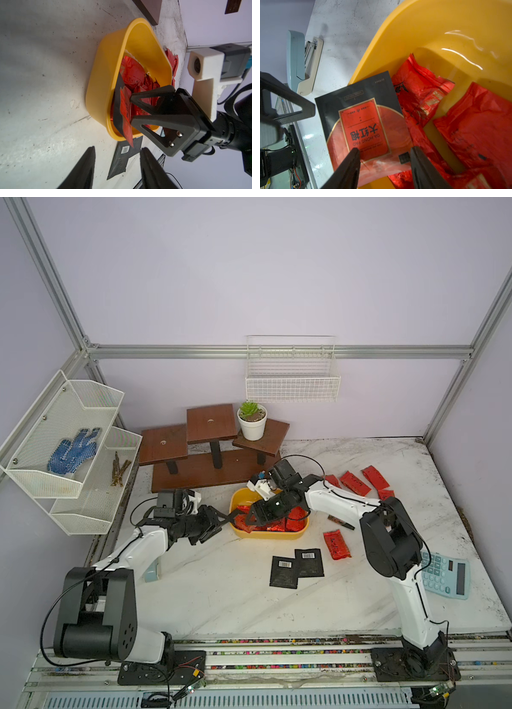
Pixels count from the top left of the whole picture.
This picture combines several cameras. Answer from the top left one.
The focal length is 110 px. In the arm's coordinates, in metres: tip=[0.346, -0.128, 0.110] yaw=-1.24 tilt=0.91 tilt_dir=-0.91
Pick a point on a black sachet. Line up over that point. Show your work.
Black sachet: at (117, 108)
Spot straight below the gripper: (68, 121)
Error right in the image ≈ 0.025 m
Error up in the image ≈ 0.027 m
Image right, in the arm's axes = (cos(yaw), sin(yaw)) = (cos(-1.24), sin(-1.24)) = (0.325, -0.946)
Image up, in the arm's axes = (-sin(yaw), cos(yaw)) = (0.946, 0.325)
Move = error right × image right + error up × image up = 0.025 × (0.325, -0.946) + 0.027 × (0.946, 0.325) = (0.034, -0.015) m
New position = tip + move = (0.346, -0.128) + (0.034, -0.015) = (0.380, -0.143) m
Length of the move = √(0.034² + (-0.015)²) = 0.037 m
Lined up before moving (within 0.02 m)? 0.037 ≥ 0.02, so no
